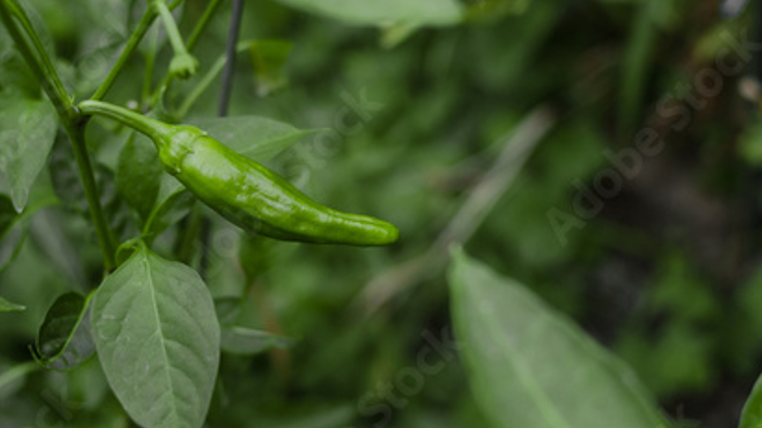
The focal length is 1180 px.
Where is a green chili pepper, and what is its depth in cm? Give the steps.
Location: (245, 186)
Endpoints: (82, 104), (393, 241)
Size in pixels = sqrt((393 - 82)^2 + (241 - 104)^2) = 340 px
Physical size: about 9.9 cm
Distance from the camera = focal length * physical size / size in pixels = 1180 * 9.9 / 340 = 34.4 cm
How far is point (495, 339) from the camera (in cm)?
35.3
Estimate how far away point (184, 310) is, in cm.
34.8
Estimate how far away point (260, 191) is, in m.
0.343
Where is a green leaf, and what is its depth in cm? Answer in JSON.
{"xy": [160, 351], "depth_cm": 34.0}
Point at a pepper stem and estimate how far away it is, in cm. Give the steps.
Location: (128, 119)
Endpoints: (80, 102), (169, 134)
Size in pixels = sqrt((169 - 80)^2 + (134 - 102)^2) = 95 px
Physical size: about 2.8 cm
Distance from the camera = focal length * physical size / size in pixels = 1180 * 2.8 / 95 = 34.8 cm
